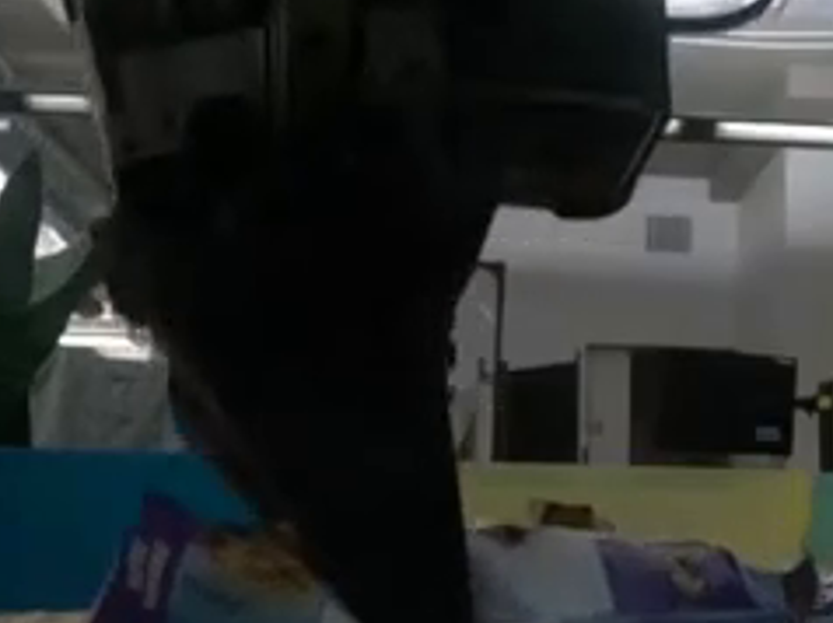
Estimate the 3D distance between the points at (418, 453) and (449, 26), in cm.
8.0
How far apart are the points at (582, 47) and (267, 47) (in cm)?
7.3
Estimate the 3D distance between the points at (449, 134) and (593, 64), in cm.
3.3
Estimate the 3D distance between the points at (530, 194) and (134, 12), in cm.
13.6
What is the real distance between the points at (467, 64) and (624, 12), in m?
0.034
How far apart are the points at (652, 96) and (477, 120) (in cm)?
3.5
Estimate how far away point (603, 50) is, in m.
0.215
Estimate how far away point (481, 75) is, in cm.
21.0
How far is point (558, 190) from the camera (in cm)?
25.1
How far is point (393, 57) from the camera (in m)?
0.201
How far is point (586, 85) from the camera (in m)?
0.212
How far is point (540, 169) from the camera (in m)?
0.242
